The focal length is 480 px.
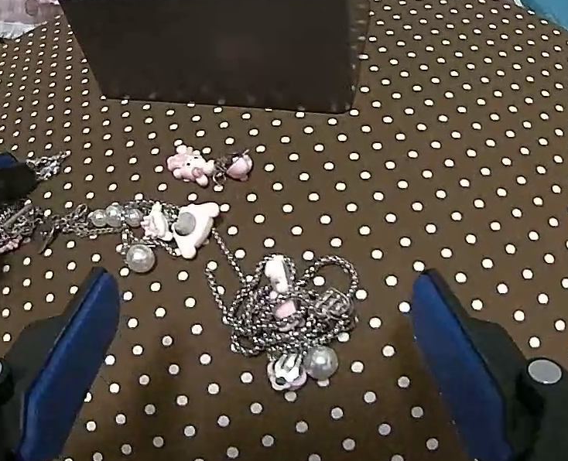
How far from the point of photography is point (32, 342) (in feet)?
0.278

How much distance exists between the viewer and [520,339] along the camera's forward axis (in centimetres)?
15.1

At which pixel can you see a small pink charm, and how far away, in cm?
[199,165], 20.7 cm

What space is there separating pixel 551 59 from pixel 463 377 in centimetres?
21.3

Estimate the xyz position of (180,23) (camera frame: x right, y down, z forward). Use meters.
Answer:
(-0.046, -0.091, 0.195)

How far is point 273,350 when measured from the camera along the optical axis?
6.12 inches

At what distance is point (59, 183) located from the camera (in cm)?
22.1

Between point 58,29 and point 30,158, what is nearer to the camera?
point 30,158

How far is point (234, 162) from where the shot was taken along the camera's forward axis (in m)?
0.202

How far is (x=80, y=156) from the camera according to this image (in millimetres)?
230

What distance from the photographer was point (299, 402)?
153 mm

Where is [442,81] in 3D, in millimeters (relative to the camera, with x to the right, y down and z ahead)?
(81, -73, 224)

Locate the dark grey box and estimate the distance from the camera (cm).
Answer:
(234, 20), 18.8 cm

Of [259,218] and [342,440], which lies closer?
[342,440]

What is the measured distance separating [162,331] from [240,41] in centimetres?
12.6

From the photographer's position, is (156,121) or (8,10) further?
(8,10)

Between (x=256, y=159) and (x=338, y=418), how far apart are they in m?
0.118

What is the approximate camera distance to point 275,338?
0.156m

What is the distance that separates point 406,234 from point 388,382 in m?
0.058
